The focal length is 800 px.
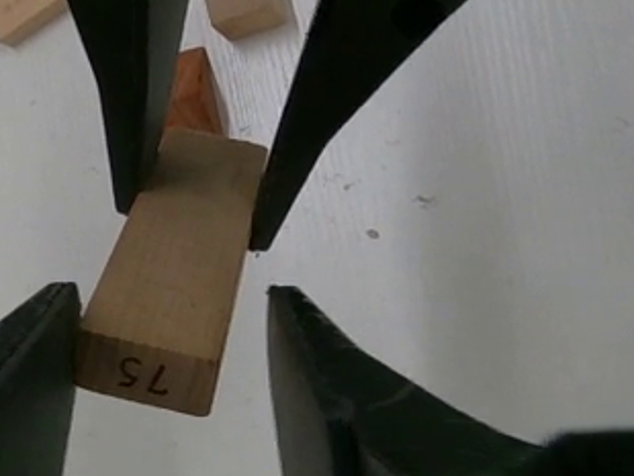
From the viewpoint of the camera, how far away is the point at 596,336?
35.9 cm

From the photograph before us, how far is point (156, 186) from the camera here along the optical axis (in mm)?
166

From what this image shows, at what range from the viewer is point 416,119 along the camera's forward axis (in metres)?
0.370

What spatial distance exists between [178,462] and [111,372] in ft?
0.883

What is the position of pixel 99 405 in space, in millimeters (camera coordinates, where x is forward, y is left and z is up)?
(394, 110, -85)

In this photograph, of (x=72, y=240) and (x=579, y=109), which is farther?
(x=72, y=240)

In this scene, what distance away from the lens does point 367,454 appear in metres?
0.072

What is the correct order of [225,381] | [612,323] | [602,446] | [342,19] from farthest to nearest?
1. [225,381]
2. [612,323]
3. [342,19]
4. [602,446]

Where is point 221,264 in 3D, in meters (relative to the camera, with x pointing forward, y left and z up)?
(0.150, 0.018, -0.005)

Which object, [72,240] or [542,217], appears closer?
[542,217]

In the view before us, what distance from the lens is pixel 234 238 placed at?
0.517 feet

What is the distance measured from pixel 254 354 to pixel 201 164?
0.218m

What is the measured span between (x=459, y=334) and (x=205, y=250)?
234mm

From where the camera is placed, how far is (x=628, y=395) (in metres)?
0.357

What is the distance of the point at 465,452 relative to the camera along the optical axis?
7.6 cm

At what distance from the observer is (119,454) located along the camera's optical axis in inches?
15.45

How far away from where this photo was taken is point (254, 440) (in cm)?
38.2

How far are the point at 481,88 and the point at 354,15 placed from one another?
25.8 centimetres

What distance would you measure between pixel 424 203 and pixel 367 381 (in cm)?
27.6

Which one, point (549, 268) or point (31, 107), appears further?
point (31, 107)

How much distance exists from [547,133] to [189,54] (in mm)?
167

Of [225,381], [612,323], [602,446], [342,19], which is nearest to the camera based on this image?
[602,446]

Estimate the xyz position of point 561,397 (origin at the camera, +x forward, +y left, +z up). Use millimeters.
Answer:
(361, -103, -68)
